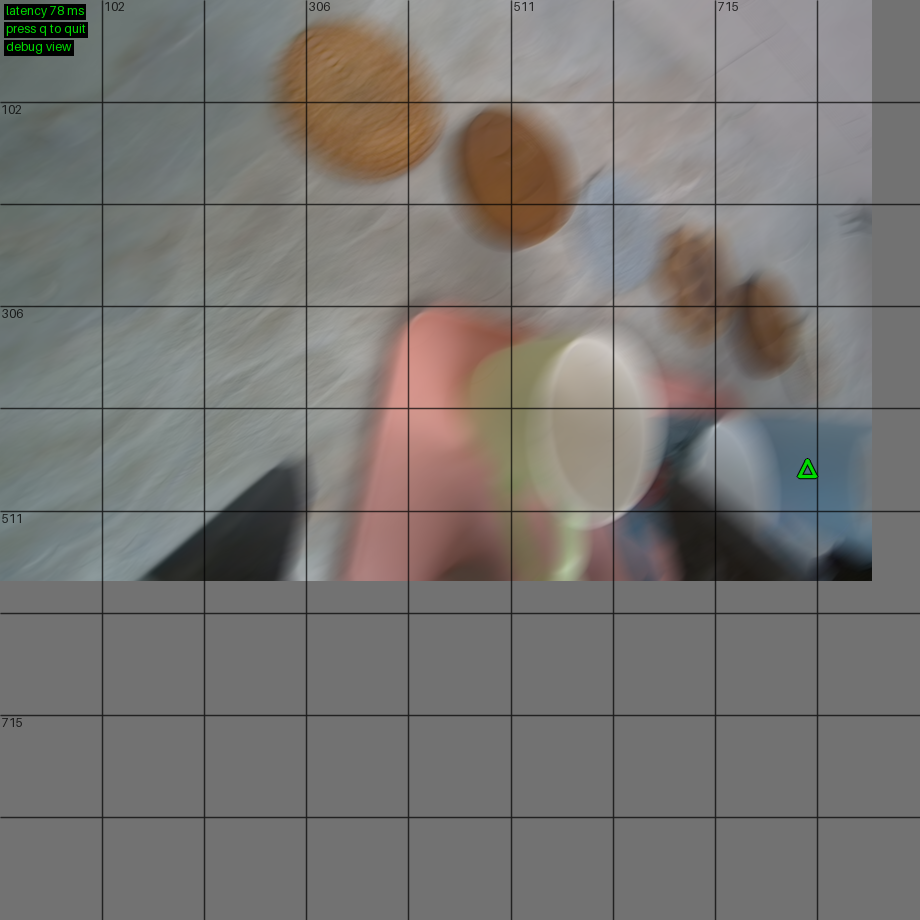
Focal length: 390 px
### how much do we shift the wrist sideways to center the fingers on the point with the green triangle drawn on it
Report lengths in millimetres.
246mm right

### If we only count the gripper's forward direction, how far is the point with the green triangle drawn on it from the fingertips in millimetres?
132mm

